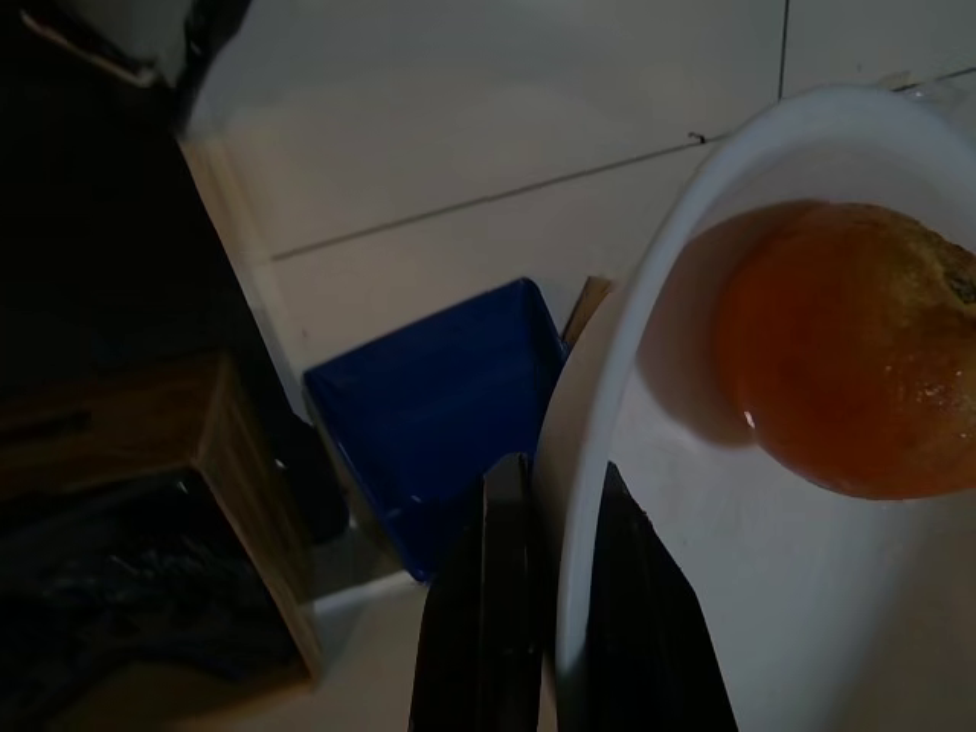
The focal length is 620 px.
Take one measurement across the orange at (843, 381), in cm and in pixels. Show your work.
Real size: about 5.7 cm
Edge pixels: (843, 205), (843, 493)
Size in pixels = 493 - 205 = 288 px
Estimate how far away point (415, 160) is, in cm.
59.1
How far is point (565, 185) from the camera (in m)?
0.641
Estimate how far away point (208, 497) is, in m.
0.531
